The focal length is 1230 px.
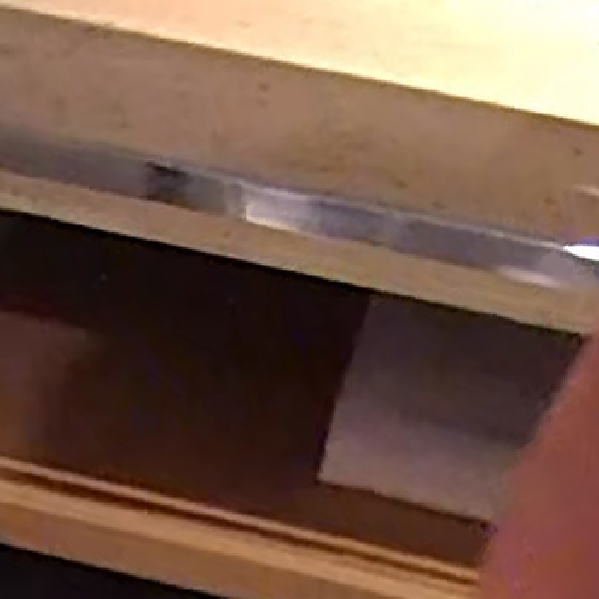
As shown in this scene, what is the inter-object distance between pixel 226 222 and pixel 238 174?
1.27 inches

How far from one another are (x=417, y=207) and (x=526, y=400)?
0.45 meters

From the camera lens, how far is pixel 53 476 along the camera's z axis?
114.4 centimetres

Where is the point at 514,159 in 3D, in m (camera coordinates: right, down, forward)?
(0.130, -0.084, 0.740)

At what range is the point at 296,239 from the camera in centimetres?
76.8

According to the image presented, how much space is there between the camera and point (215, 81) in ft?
2.45

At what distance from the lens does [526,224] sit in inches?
30.23

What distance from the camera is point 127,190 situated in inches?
30.22

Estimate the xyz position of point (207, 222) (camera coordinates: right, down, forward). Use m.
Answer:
(-0.058, -0.049, 0.777)

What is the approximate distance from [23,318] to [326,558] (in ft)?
1.15

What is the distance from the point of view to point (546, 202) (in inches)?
30.06

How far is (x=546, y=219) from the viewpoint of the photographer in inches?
30.30

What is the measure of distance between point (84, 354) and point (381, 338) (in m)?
0.30

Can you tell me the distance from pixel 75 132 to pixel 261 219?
128mm

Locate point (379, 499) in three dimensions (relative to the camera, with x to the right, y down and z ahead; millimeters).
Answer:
(74, 183, 1134)

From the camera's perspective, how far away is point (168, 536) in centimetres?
109.9

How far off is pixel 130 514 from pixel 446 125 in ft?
1.72

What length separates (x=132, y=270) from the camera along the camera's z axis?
1123 mm
